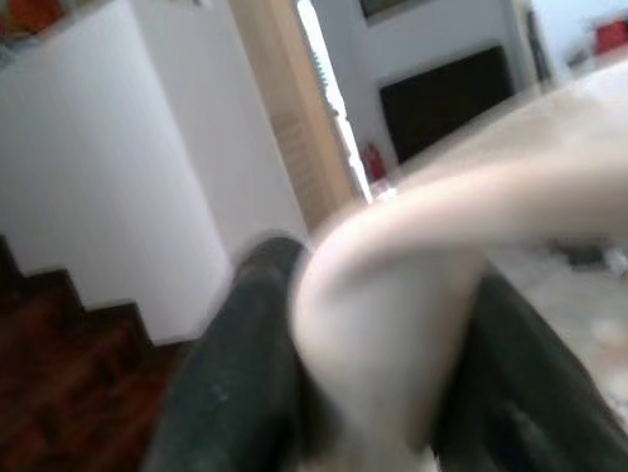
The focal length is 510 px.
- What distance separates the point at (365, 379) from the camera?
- 62 mm.
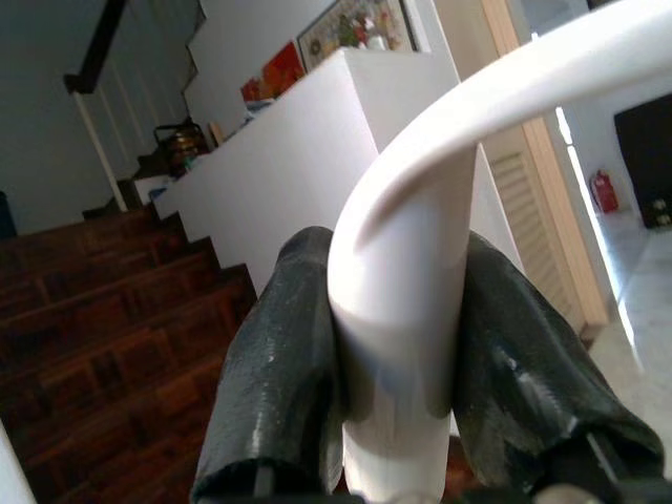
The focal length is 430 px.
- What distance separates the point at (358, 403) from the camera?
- 72 mm.
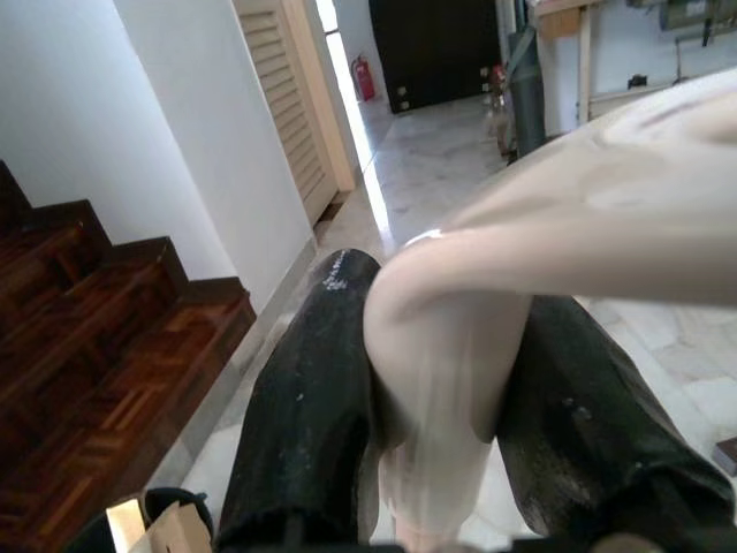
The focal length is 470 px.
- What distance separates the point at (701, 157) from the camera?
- 56 mm.
